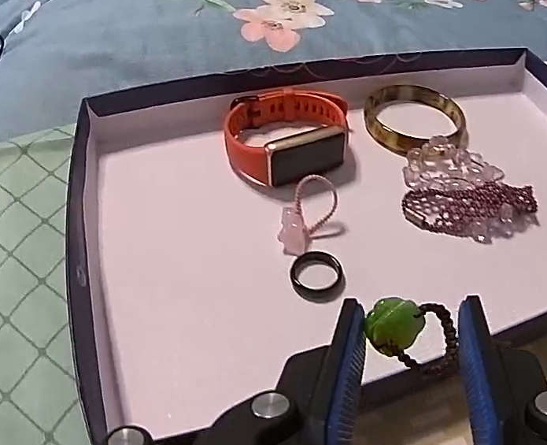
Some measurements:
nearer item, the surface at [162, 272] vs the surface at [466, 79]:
The surface at [162, 272]
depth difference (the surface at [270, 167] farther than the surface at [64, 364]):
5 centimetres
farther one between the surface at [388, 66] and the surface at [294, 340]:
The surface at [388, 66]
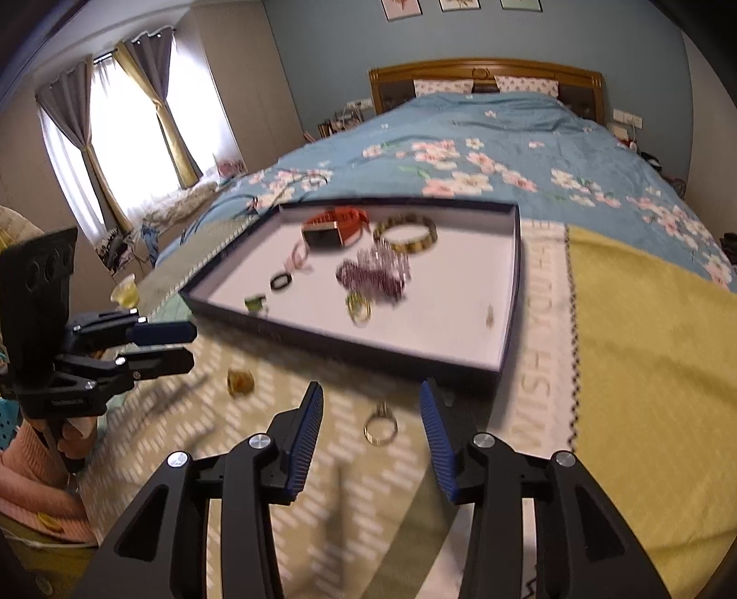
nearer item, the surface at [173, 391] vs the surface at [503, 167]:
The surface at [173, 391]
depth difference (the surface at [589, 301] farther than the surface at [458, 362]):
4 centimetres
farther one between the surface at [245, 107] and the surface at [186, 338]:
The surface at [245, 107]
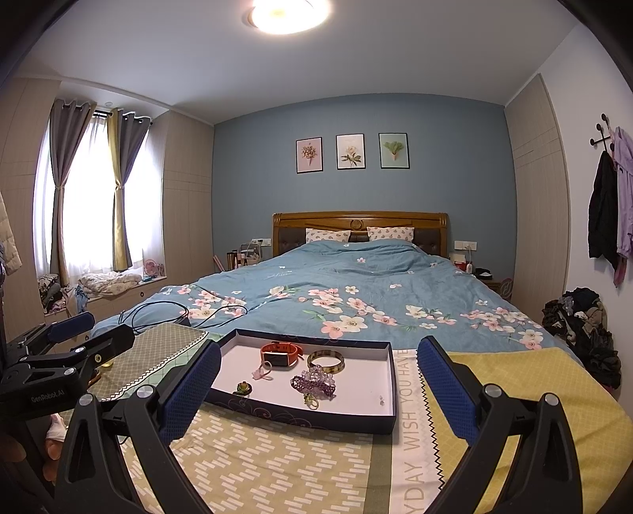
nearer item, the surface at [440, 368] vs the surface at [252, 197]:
The surface at [440, 368]
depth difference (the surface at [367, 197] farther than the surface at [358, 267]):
74 centimetres
